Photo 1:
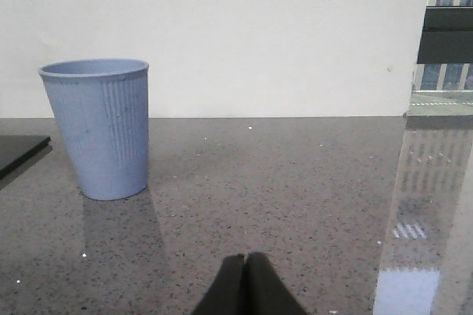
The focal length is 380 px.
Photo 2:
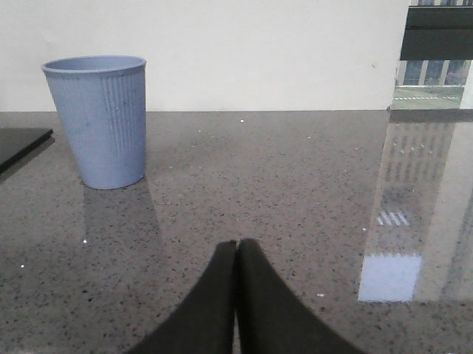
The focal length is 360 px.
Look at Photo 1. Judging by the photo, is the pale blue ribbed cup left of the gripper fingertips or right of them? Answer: left
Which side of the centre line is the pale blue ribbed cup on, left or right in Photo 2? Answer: left
